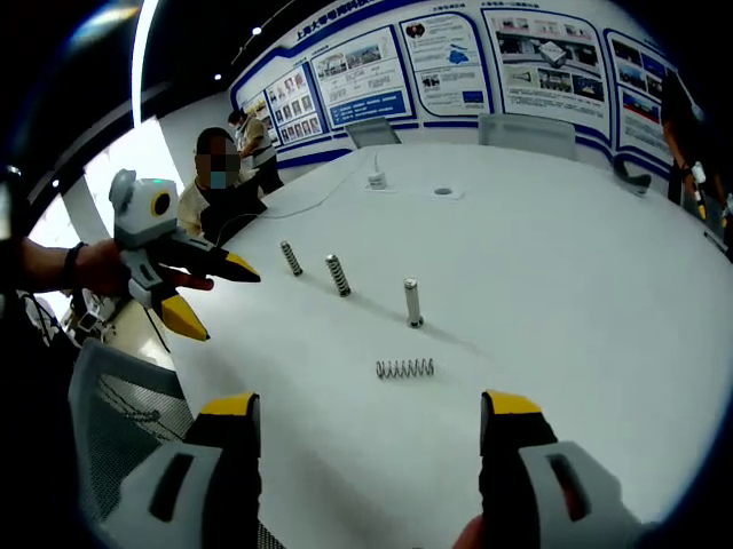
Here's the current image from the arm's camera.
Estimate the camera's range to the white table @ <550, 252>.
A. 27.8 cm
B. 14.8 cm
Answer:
A.
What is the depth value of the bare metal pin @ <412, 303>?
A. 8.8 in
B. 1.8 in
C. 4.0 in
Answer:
A.
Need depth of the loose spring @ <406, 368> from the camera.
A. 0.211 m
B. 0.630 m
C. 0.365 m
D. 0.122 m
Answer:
A.
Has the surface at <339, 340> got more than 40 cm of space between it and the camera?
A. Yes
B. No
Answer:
B.
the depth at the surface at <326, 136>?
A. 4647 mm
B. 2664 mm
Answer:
B.
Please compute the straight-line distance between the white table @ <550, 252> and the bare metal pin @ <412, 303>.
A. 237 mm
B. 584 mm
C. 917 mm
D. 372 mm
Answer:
A.
